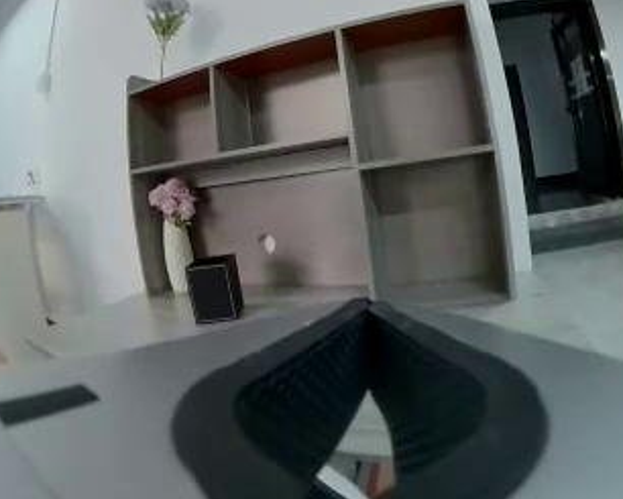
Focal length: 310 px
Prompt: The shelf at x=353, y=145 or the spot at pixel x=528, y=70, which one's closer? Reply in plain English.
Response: The shelf at x=353, y=145 is closer.

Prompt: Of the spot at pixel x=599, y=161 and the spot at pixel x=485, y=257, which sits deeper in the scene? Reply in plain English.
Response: I think the spot at pixel x=599, y=161.

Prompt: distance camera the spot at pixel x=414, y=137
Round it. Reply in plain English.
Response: The camera is 60 centimetres from the spot at pixel x=414, y=137.

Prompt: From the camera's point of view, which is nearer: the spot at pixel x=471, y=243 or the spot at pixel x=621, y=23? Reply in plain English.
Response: Going with the spot at pixel x=471, y=243.

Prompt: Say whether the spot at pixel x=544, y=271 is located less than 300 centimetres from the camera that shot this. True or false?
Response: true

